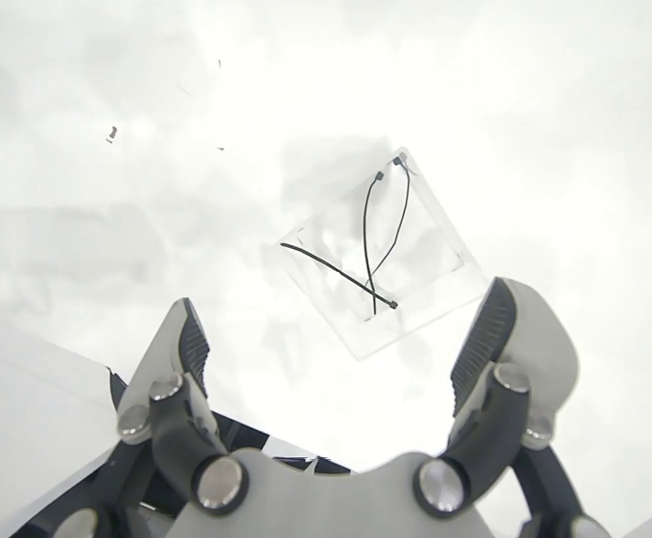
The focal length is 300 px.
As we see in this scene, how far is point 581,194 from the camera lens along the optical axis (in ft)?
0.555

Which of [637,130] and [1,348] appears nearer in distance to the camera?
[637,130]

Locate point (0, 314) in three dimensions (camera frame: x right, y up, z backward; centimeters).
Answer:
(-30.6, -4.4, -28.4)

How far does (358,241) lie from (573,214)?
0.132m

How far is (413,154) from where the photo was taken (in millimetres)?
178

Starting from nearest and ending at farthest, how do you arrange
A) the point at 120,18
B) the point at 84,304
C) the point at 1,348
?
the point at 120,18, the point at 84,304, the point at 1,348

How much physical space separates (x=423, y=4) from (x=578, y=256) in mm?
172

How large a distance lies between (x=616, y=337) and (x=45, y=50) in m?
0.422

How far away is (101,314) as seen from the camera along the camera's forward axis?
266 mm

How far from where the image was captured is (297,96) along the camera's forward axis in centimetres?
17.9

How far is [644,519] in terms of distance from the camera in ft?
0.792

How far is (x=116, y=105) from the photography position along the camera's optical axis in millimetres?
200

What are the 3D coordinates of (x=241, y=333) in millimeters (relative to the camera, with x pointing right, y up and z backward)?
(-71, -55, -248)

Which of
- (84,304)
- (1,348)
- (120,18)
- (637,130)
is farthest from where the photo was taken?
(1,348)

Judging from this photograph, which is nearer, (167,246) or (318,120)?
(318,120)

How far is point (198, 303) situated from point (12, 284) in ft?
0.578

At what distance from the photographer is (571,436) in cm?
22.7

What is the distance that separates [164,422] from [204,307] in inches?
7.26

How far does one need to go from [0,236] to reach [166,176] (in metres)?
0.169

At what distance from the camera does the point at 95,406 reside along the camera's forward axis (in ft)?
4.263

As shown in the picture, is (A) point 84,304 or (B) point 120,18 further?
(A) point 84,304

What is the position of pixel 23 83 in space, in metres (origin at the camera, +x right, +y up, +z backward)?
(-0.202, 0.124, -0.206)

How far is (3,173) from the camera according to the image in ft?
0.764
